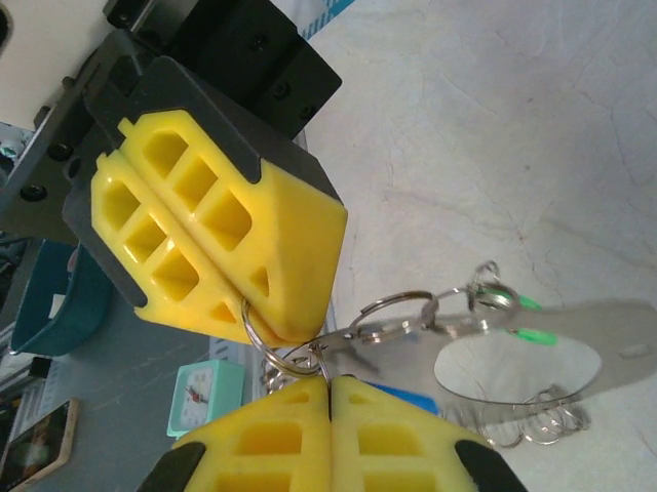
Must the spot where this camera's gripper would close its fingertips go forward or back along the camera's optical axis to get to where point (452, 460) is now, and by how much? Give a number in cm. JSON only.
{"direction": "back", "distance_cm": 3.4}

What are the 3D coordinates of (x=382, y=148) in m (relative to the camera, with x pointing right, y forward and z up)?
(0.055, 0.376, 0.093)

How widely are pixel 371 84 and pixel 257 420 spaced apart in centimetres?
41.6

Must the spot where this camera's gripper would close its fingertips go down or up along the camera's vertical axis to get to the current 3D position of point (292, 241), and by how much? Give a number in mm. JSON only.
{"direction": "up", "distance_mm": 36}

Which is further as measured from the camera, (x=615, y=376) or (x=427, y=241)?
(x=427, y=241)

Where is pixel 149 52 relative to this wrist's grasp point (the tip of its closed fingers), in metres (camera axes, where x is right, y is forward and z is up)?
(-0.045, 0.007, 0.084)

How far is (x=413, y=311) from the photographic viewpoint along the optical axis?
28.6cm

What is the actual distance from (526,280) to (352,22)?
0.410m

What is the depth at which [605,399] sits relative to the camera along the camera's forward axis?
20.0 cm

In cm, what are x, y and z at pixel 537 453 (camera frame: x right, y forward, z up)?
(11.1, 20.8, -10.7)

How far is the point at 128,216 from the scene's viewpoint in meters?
0.098

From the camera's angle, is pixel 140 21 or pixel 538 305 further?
pixel 538 305

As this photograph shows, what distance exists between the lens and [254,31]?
12.0 cm

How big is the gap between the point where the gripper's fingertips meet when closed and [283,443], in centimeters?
2.2

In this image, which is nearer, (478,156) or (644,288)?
(644,288)

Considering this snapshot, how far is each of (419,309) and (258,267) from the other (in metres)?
0.219

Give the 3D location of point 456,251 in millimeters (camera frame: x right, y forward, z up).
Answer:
(94, 285, -3)

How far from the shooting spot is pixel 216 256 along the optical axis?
0.087 meters

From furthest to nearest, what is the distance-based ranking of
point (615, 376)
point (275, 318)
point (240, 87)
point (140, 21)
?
1. point (615, 376)
2. point (240, 87)
3. point (140, 21)
4. point (275, 318)

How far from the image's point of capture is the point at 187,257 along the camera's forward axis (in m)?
0.090

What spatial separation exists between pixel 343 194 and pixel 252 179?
0.304 metres

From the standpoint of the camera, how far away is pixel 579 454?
0.197 meters

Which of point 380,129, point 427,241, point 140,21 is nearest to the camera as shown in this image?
point 140,21

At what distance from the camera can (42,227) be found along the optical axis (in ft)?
0.402

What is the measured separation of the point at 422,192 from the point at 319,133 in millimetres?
169

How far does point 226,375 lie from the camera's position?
33.7cm

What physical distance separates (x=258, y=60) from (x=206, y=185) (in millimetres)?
58
